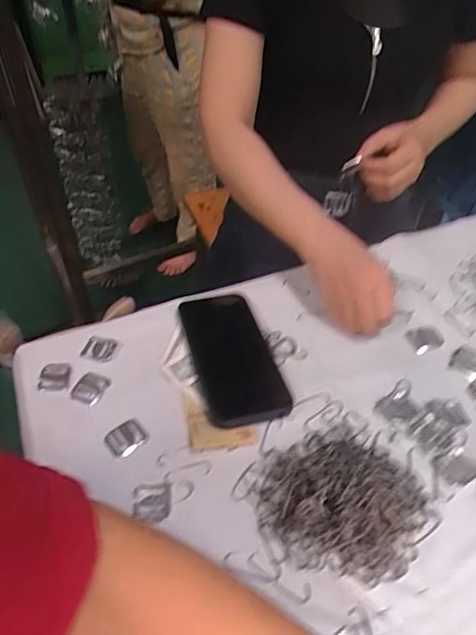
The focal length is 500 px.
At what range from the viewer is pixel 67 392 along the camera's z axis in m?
0.476

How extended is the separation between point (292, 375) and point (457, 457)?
168 mm

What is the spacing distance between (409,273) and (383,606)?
1.292 feet

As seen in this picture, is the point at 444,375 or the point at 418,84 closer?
the point at 444,375

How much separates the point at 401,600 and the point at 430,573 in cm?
3.2

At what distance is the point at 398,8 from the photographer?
2.526ft

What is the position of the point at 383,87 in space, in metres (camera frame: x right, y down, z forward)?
(0.195, -0.308, 0.668)

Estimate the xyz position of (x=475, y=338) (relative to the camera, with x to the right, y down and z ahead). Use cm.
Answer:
(26.0, 2.4, 54.7)

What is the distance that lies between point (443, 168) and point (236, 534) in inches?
36.47

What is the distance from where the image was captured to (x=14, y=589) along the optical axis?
222 mm

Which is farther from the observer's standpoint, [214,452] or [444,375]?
[444,375]

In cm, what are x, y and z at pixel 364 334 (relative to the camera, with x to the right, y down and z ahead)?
(13.9, 1.9, 54.5)

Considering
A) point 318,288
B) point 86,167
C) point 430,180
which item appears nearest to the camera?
point 318,288

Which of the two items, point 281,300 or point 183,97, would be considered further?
point 183,97

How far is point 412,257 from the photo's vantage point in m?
0.655

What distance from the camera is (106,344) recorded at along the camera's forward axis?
520 millimetres

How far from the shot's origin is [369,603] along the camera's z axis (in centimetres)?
35.4

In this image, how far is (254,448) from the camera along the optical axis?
43.9 centimetres

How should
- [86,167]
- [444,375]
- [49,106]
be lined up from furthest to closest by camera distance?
1. [86,167]
2. [49,106]
3. [444,375]

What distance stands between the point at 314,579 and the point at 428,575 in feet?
0.281

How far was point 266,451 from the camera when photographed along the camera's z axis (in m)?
0.438

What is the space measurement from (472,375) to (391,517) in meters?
0.203

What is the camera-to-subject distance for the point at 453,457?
0.439 meters
